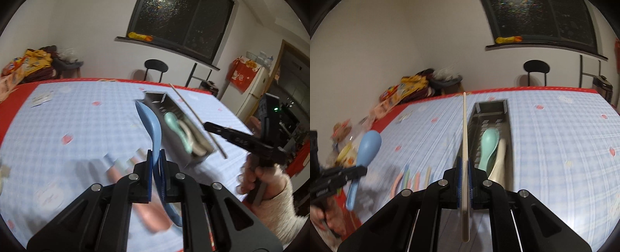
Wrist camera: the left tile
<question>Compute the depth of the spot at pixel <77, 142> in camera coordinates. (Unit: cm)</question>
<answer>approximately 21.9 cm</answer>
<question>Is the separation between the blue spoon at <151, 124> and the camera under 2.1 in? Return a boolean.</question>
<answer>false</answer>
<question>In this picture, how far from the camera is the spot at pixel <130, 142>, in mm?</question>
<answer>approximately 269 mm</answer>
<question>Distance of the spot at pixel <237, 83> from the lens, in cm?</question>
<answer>approximately 151.9 cm</answer>
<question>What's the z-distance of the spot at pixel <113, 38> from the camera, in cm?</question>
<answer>approximately 89.8 cm</answer>
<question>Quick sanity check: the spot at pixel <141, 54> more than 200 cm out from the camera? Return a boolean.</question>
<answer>false</answer>
